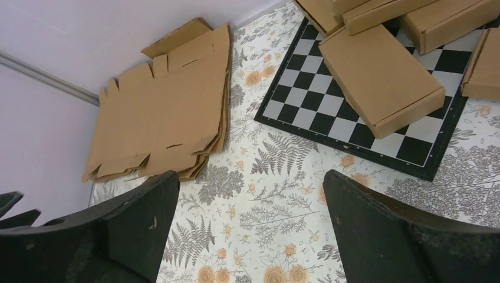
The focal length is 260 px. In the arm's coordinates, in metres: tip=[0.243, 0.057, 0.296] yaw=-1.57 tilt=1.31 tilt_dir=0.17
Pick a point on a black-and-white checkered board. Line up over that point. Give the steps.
Black-and-white checkered board: pixel (306, 109)
Where the gripper would land: (357, 220)
Offset right in the image ≈ -0.055 m
Offset up in the image ≈ 0.194 m
Image right, in the arm's axes = (cos(yaw), sin(yaw)) = (cos(-1.57), sin(-1.57)) = (0.001, -1.000)
Image up, in the arm's axes = (-sin(yaw), cos(yaw)) = (1.000, 0.001)
Move = offset right · image right + offset up · image up = -0.055 · (0.001, -1.000) + 0.194 · (1.000, 0.001) = (0.194, 0.055) m
New position = tip + move = (0.243, 0.057) + (0.194, 0.055) = (0.437, 0.112) m
Distance to move = √(0.194² + 0.055²) = 0.202 m
Lined up before moving (within 0.02 m)? 0.202 ≥ 0.02, so no
